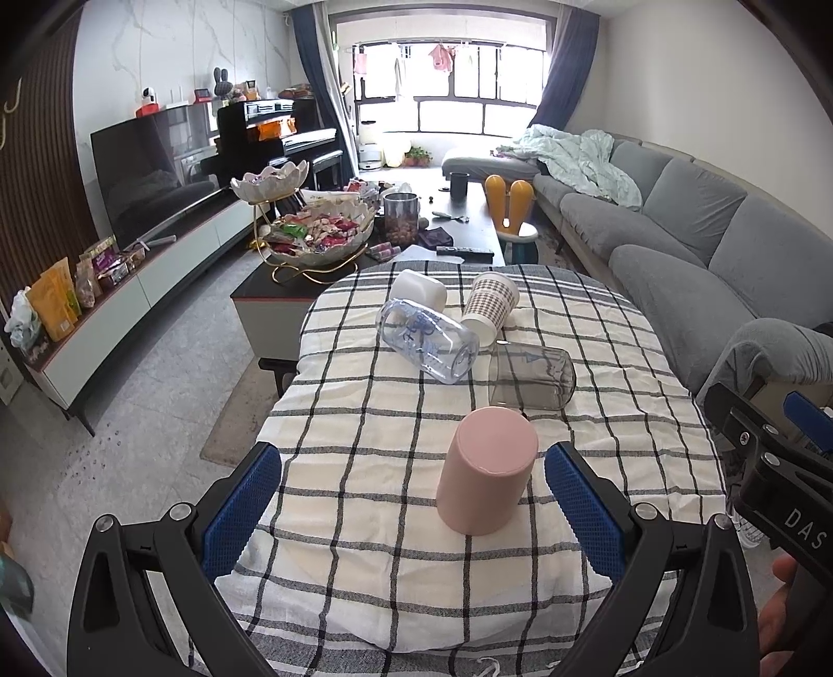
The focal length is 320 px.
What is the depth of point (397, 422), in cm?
34.4
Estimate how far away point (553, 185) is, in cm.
175.8
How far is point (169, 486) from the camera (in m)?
0.722
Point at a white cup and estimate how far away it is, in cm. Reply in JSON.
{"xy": [412, 285], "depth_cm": 43.7}
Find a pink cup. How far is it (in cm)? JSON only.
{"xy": [487, 468], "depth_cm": 18.8}
